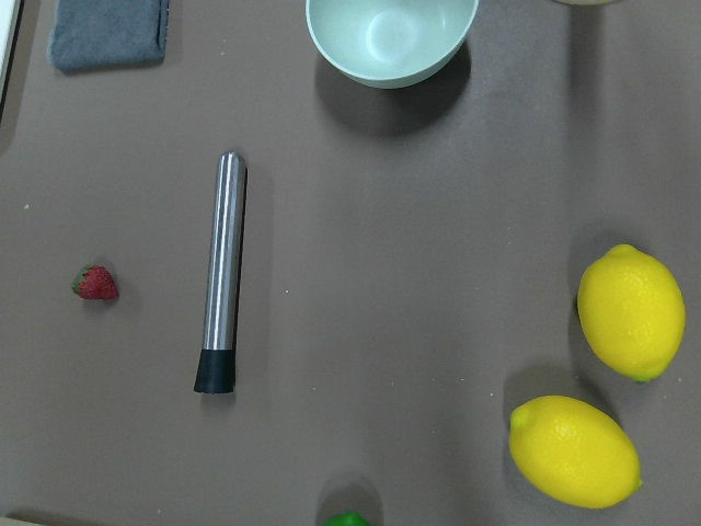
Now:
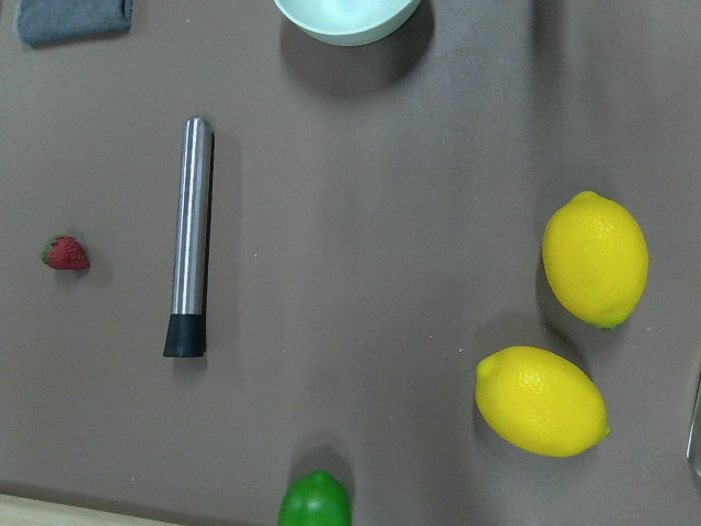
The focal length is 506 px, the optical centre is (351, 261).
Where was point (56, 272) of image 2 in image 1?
[85, 301]
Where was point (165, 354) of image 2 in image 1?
[196, 389]
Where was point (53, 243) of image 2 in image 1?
[84, 274]
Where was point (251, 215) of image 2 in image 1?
[283, 251]
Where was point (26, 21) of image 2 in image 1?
[60, 48]
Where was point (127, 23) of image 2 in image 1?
[161, 54]
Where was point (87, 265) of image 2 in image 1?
[116, 295]
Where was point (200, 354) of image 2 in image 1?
[230, 390]
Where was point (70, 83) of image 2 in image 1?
[103, 111]
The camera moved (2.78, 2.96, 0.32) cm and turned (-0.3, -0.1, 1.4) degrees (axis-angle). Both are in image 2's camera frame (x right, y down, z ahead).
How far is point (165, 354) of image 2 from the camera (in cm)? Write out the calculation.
In image 1: (196, 389)
Lens distortion: small
With the camera's turn undone = (196, 389) rotated by (0.3, 0.1, -1.4) degrees = (200, 390)
Disparity in y = 390 − 354 = 36 px
Pixels from centre = 390 − 261 = 129 px
Depth = (focal length × move down − pixels from centre × move ahead) ÷ disparity = (506 × 2.96 − 129 × 0.32) ÷ 36 = (1497.76 − 41.28) ÷ 36 = 1456.48 ÷ 36 = 40.5 cm
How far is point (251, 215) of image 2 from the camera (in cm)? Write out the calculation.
In image 1: (283, 251)
Lens distortion: small
With the camera's turn undone = (283, 251) rotated by (0.3, 0.1, -1.4) degrees = (284, 250)
Disparity in y = 250 − 215 = 35 px
Pixels from centre = 250 − 261 = -11 px
Depth = (focal length × move down − pixels from centre × move ahead) ÷ disparity = (506 × 2.96 − (-11) × 0.32) ÷ 35 = (1497.76 − (-3.52)) ÷ 35 = 1501.28 ÷ 35 = 42.9 cm
